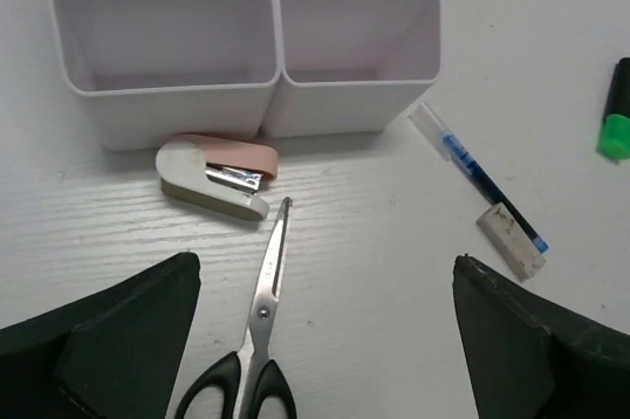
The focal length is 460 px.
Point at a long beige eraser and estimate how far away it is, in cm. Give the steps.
Pixel: (498, 224)
Edges: (488, 210), (535, 274)
Span in the image = sqrt((535 - 488)^2 + (274 - 210)^2) = 79 px
Real span ≈ 5.6 cm
Distance = focal length * real span / span in the image = 460 * 5.6 / 79 = 32.6 cm
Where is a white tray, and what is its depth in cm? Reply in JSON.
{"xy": [225, 31], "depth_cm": 25.2}
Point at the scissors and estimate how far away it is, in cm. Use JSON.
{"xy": [248, 378], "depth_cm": 25.2}
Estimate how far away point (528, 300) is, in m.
0.103
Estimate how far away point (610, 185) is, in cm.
38.3
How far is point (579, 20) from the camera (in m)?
0.422
